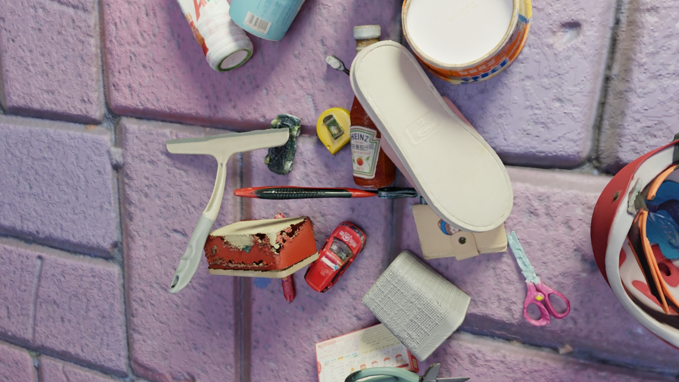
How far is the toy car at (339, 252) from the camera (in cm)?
71.9
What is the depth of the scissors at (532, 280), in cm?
64.2
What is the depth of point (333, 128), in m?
0.666
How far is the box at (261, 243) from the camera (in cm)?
70.8
